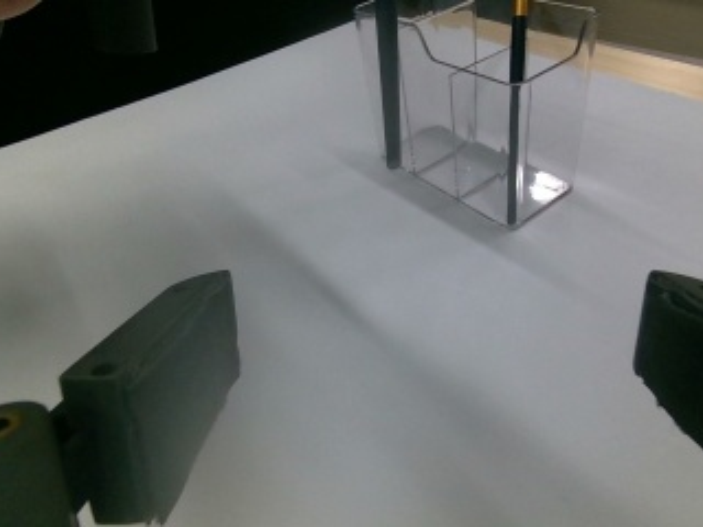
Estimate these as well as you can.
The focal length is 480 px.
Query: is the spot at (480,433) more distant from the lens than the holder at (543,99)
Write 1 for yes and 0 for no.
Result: 0
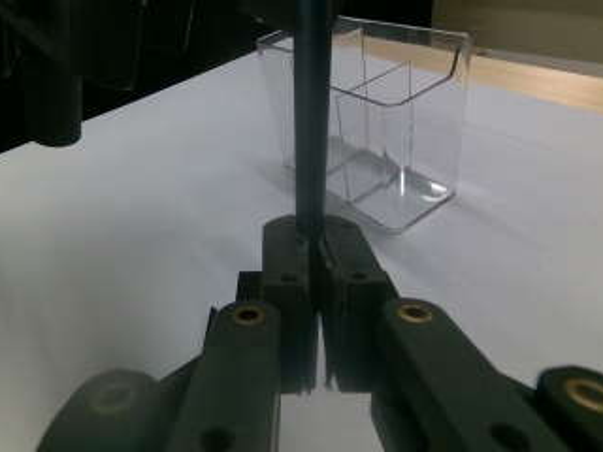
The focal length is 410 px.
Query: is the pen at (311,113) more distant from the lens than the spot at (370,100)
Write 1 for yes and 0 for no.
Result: 0
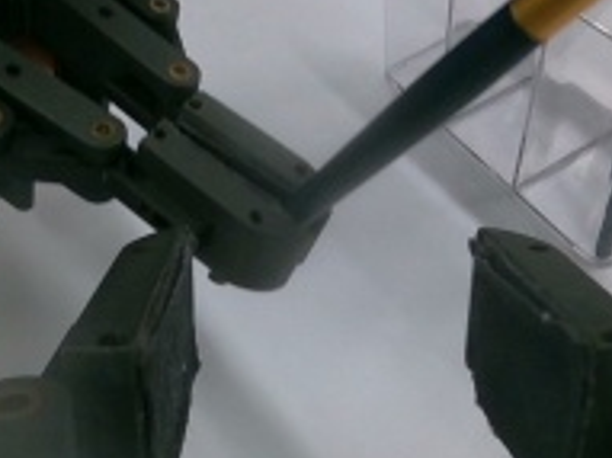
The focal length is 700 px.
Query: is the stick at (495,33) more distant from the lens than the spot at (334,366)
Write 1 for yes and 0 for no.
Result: 0
